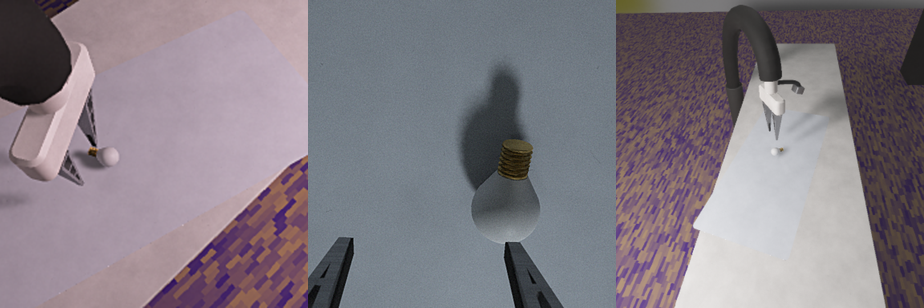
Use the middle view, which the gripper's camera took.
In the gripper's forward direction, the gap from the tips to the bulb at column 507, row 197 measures 40 mm.
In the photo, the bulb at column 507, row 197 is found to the right of the gripper.
